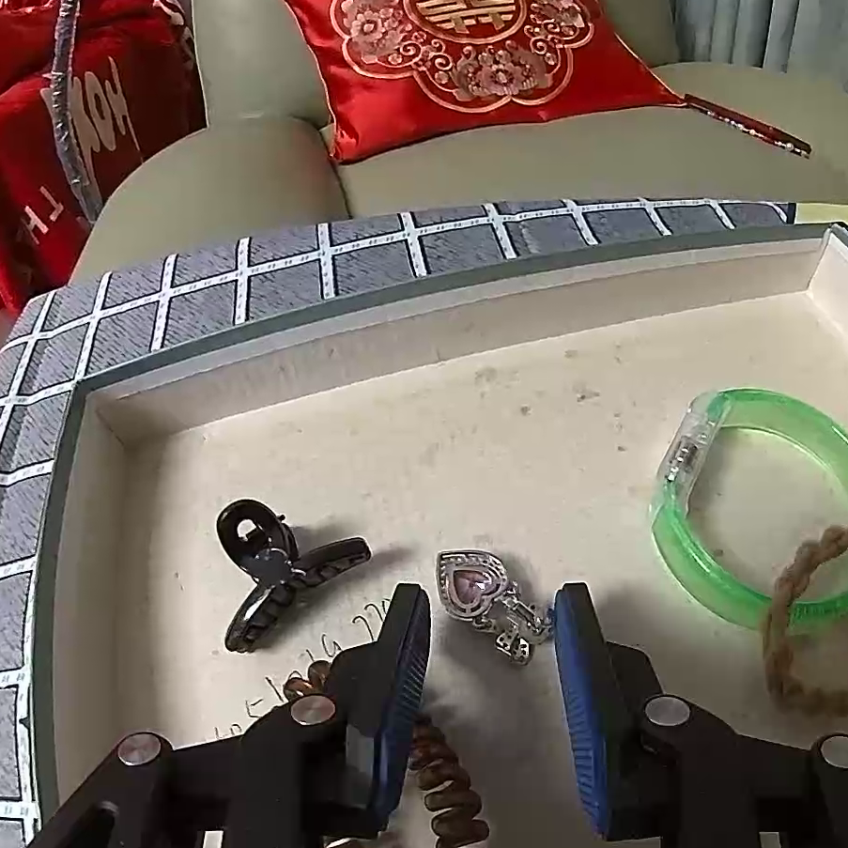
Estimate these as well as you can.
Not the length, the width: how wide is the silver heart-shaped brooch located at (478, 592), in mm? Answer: 15 millimeters
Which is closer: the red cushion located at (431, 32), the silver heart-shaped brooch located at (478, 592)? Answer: the silver heart-shaped brooch
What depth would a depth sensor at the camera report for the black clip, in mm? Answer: 132 millimeters
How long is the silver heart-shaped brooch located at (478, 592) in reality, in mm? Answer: 33 millimeters
